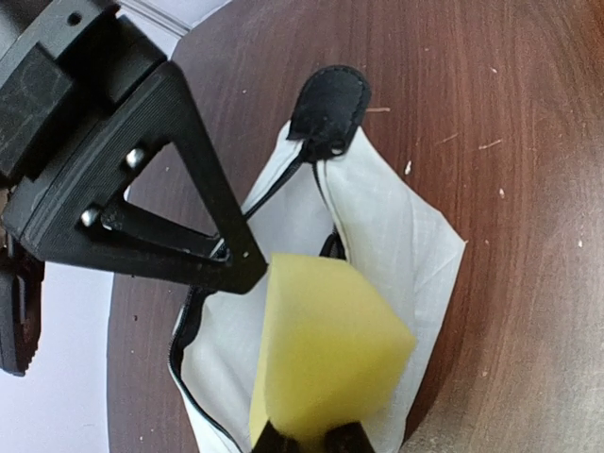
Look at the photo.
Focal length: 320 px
Q: How far away does pixel [233, 84] sit from the point where this was shot in cm? Roughly is fine.
A: about 36 centimetres
Q: Under 3.9 centimetres from the camera, pixel [337, 395]?
A: no
Q: Which lies at the greater depth: pixel [378, 320] or pixel [163, 433]?
A: pixel [163, 433]
Q: What's the depth to pixel [369, 352] in cm? Roughly is fine.
A: about 7 centimetres
Q: At what distance from the camera does pixel [200, 30] appear in cm? Roughly is fine.
A: about 50 centimetres
Q: How far does pixel [537, 440] lie from the point of view of this shot in cm? Roughly is fine.
A: about 12 centimetres
Q: How far apart, point to point, are pixel [378, 320] and pixel [537, 440] in cm? Roughly is fine.
A: about 15 centimetres
